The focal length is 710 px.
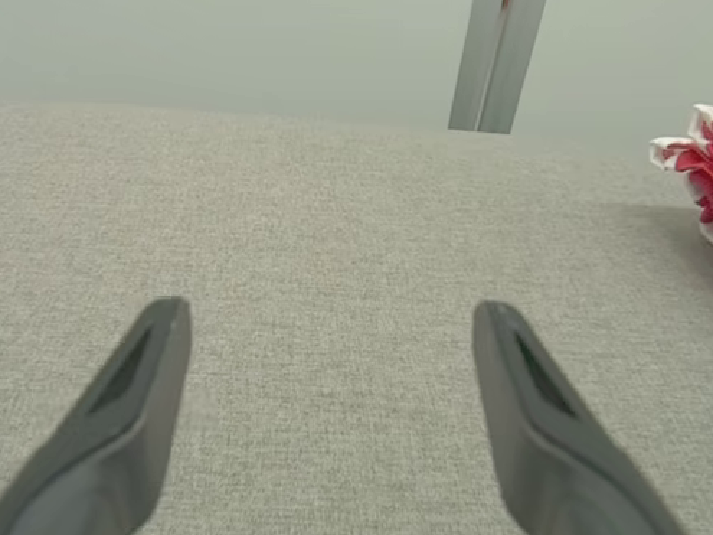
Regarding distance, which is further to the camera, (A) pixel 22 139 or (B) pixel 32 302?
(A) pixel 22 139

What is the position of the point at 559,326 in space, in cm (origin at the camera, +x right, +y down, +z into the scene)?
(8.6, 2.5, 30.1)

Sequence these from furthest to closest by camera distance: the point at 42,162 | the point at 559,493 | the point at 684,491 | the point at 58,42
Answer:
the point at 58,42, the point at 42,162, the point at 684,491, the point at 559,493

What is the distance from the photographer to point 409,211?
0.37 m

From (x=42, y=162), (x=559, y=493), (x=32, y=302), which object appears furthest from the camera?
(x=42, y=162)

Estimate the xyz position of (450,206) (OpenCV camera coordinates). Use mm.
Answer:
(51, -33, 380)

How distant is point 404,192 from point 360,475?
19.7 centimetres

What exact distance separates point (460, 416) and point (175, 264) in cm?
14.1

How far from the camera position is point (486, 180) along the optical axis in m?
0.42

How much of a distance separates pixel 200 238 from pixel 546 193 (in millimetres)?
203

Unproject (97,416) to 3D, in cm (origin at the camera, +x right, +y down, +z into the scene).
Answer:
(-3.1, 1.8, 8.0)

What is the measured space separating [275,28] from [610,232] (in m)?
0.50

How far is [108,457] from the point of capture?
76 millimetres

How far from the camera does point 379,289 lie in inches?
12.17

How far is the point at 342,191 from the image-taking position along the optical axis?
385 millimetres

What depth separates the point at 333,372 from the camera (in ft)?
0.86

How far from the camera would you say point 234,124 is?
46.5cm

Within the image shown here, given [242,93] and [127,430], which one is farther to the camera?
[242,93]

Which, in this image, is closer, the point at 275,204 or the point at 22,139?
the point at 275,204

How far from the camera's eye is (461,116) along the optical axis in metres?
0.83

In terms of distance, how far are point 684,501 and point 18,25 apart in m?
0.77

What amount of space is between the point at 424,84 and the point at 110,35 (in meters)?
0.35

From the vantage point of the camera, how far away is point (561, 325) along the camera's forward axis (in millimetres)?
301
